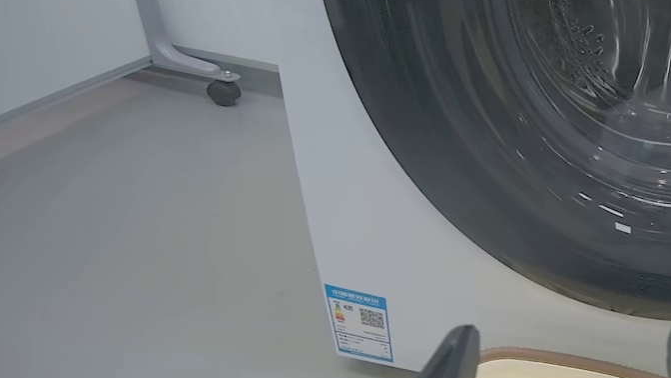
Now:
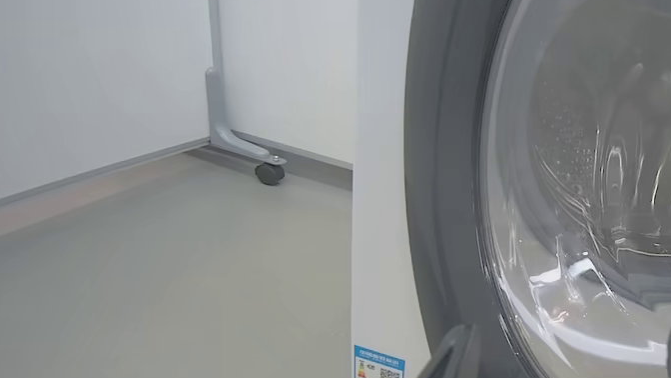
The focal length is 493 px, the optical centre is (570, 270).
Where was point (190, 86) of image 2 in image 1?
out of view
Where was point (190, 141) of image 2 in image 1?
[129, 63]
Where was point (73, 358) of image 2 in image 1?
[21, 320]
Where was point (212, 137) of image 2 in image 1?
[153, 56]
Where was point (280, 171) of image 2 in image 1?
[234, 89]
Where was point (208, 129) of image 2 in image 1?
[147, 47]
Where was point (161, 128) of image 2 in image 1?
[90, 49]
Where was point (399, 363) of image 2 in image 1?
[380, 301]
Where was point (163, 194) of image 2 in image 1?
[107, 126]
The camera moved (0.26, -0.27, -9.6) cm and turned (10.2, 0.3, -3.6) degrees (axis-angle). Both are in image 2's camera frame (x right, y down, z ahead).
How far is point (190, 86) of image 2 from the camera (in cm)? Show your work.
In image 1: out of view, so can't triangulate
Depth ≈ 103.6 cm
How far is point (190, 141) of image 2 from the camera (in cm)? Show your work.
In image 1: (129, 63)
Lens distortion: too large to triangulate
Depth ≈ 108.4 cm
